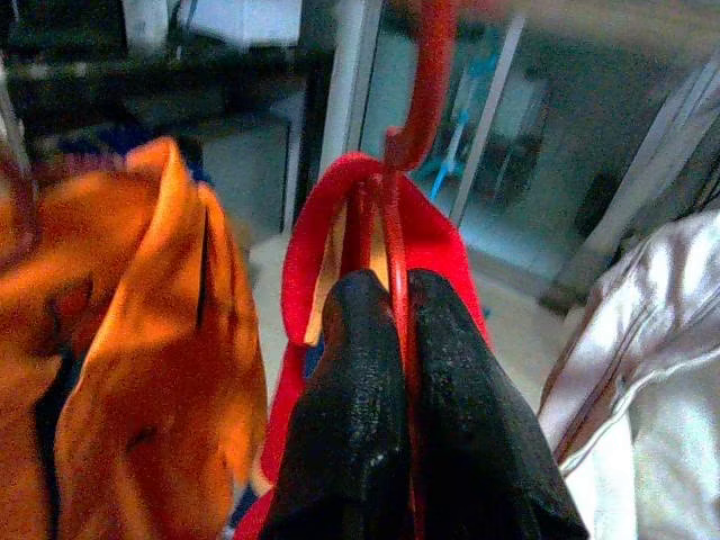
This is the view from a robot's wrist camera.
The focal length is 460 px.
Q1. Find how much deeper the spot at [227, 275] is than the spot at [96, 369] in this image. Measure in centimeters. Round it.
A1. 11

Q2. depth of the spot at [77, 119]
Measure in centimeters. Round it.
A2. 97

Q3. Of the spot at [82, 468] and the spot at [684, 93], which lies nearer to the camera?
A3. spot at [82, 468]

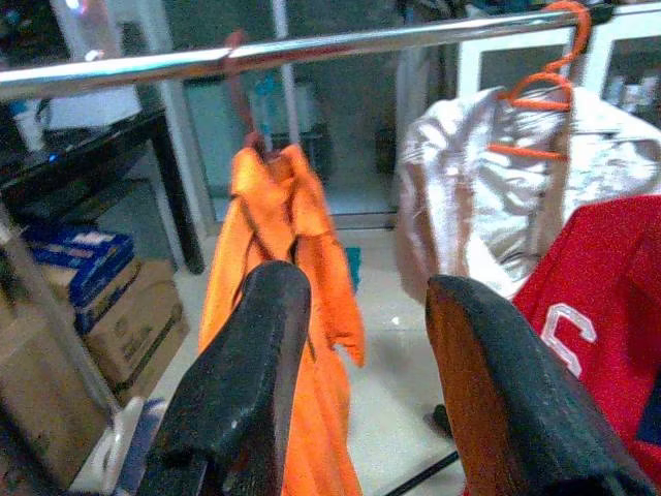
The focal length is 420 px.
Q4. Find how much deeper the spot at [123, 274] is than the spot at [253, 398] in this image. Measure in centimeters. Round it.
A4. 106

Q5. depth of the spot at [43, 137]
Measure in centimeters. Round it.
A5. 111

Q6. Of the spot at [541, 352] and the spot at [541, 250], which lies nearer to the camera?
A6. spot at [541, 352]

